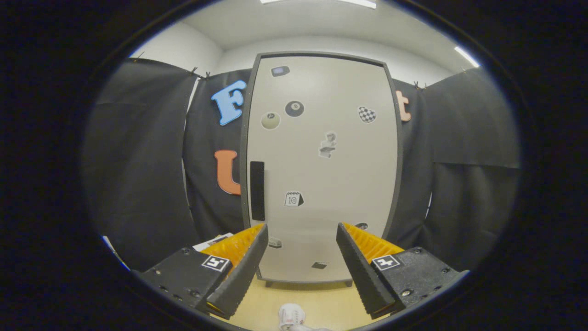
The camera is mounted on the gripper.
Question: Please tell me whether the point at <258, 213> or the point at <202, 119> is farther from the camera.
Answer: the point at <202, 119>

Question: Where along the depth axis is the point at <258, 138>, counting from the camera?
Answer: approximately 0.334 metres

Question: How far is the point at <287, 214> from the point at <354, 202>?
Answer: approximately 0.166 metres

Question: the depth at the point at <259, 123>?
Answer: approximately 0.330 metres

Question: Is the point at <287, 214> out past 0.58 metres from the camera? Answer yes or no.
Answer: no

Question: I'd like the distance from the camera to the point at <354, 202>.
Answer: approximately 0.326 metres

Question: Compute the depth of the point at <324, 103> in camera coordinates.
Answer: approximately 0.312 metres

